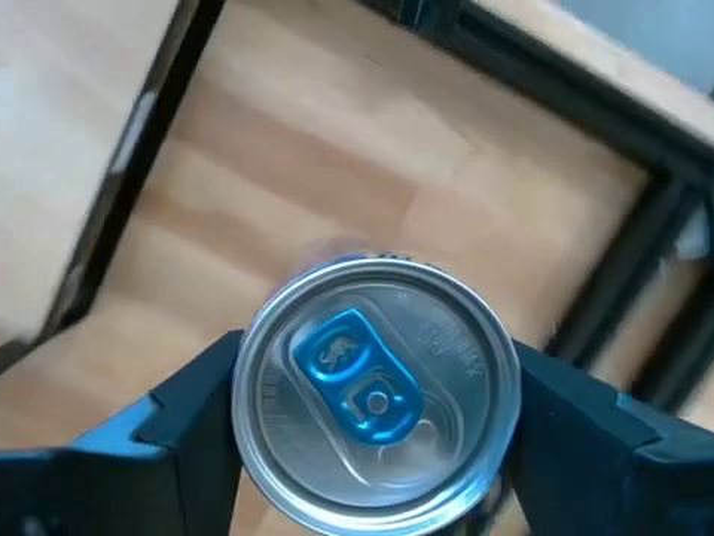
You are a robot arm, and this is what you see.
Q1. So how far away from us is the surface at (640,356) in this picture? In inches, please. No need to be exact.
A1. around 10 inches

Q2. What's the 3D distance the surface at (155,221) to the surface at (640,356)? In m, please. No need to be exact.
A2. around 0.27 metres

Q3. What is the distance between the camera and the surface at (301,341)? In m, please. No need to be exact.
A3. around 0.09 metres

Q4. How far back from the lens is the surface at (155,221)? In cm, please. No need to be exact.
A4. around 25 centimetres

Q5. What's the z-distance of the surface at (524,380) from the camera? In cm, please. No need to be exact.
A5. around 8 centimetres

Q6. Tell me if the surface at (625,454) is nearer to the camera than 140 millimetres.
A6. yep

